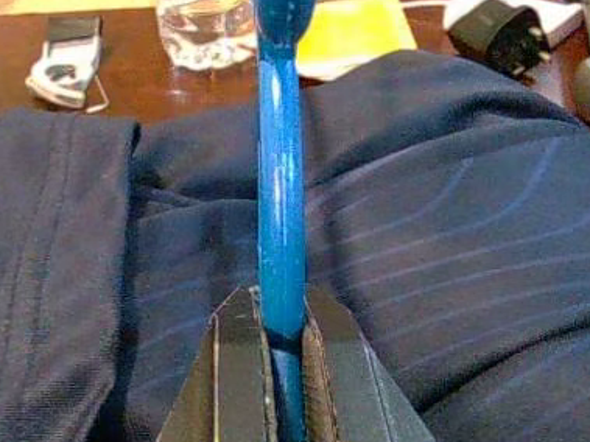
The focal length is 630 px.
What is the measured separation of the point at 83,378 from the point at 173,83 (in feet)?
1.137

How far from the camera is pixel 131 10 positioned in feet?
1.844

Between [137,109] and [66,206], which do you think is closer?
[66,206]

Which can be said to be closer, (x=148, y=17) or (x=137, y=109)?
(x=137, y=109)

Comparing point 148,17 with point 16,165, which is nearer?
point 16,165

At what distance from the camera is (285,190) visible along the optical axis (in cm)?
9.3

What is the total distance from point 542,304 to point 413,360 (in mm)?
38

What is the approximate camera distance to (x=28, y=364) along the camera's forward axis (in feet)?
0.538

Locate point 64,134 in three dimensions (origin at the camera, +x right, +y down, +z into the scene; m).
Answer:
(-0.080, -0.030, 0.214)

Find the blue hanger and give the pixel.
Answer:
[284,136]

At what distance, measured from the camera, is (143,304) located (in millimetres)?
182

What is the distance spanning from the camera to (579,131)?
0.784 ft

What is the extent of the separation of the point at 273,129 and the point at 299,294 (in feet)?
0.083

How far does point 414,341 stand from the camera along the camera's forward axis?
6.33 inches

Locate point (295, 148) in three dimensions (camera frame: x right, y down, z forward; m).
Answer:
(0.000, -0.011, 0.096)

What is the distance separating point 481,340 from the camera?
15.9 centimetres

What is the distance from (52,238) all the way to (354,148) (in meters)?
0.105

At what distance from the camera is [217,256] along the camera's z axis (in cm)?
19.4
